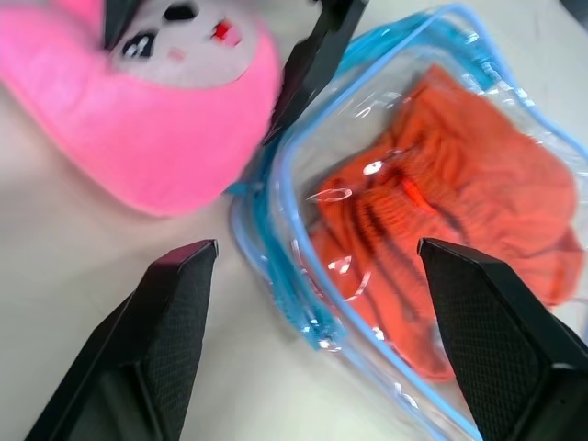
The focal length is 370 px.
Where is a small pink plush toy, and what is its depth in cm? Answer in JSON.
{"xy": [162, 115], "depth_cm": 12.6}
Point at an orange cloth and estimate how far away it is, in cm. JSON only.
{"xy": [450, 174], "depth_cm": 20.6}
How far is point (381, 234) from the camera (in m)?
0.172
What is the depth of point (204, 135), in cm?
13.3
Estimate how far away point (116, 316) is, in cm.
6.3
